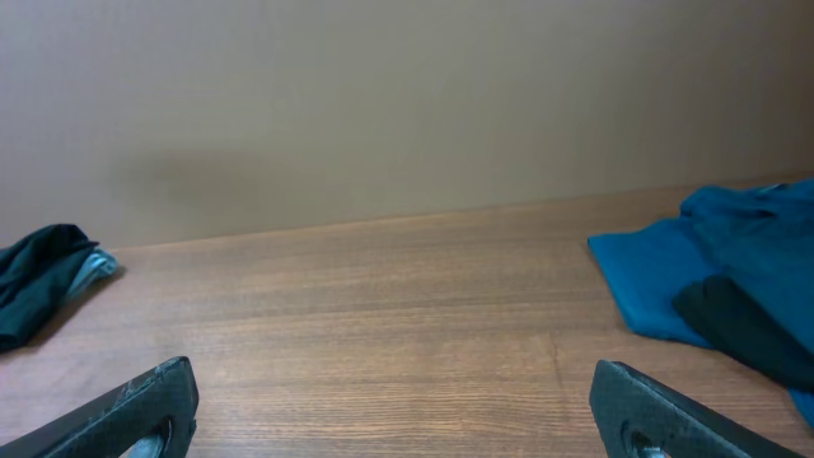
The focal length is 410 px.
* **forward gap from the fingertips along the approach axis to the black cloth located at [719, 311]:** 201 mm
* **left or right from the gripper to the black cloth located at [719, 311]:** Right
